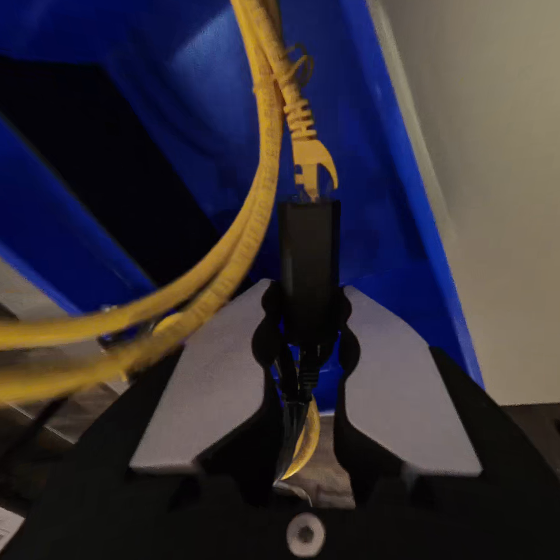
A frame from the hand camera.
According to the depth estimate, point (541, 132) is 150 mm from the camera.
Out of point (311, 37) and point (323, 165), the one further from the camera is point (311, 37).
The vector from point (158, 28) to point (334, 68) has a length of 91 mm.
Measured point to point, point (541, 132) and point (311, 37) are 118 mm apart.
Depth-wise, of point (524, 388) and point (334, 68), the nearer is point (334, 68).
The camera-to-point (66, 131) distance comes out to 172 mm.
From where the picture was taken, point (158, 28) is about 183 mm away.
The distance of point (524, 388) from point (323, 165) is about 265 mm.
